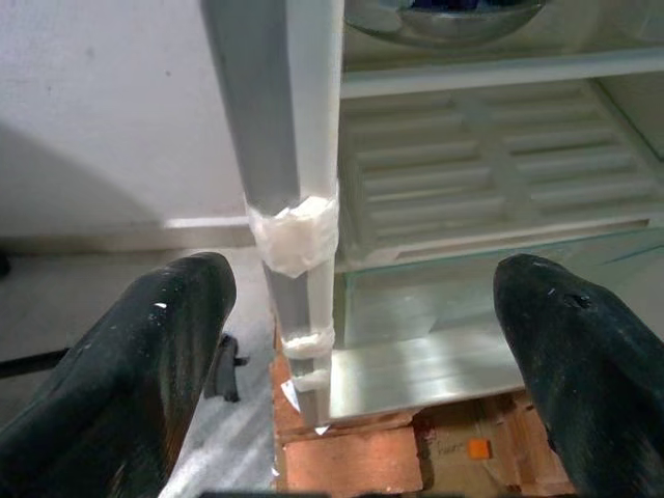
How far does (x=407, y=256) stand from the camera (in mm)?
340

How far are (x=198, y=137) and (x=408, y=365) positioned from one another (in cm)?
46.8

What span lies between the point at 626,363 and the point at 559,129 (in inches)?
16.24

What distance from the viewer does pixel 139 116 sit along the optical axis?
62.6cm

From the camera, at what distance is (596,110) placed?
42.5cm

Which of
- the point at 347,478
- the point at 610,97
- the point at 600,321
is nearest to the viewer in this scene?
the point at 600,321

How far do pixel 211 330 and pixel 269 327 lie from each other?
744mm

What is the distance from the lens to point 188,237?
87.2 cm

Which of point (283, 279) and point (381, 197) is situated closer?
point (283, 279)

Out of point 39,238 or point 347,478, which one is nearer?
point 347,478

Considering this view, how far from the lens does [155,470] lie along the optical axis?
6.6 centimetres

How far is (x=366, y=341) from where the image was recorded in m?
0.520

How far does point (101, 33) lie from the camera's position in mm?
521

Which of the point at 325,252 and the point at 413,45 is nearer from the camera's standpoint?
the point at 325,252

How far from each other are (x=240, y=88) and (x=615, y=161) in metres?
0.407

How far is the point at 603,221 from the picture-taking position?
0.352 m

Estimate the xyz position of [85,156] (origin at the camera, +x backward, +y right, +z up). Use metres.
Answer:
(-0.686, -0.407, 0.153)

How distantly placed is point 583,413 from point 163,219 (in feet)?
2.825

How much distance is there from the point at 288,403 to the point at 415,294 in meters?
0.244

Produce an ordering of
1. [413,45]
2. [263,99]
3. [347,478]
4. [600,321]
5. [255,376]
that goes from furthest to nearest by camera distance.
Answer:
[255,376] > [347,478] > [413,45] > [263,99] > [600,321]

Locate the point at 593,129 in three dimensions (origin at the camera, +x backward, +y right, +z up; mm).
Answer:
(-411, 254, 118)

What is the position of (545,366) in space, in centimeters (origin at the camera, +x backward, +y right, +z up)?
(-8.0, 4.0, -2.2)

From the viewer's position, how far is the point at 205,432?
28.33 inches
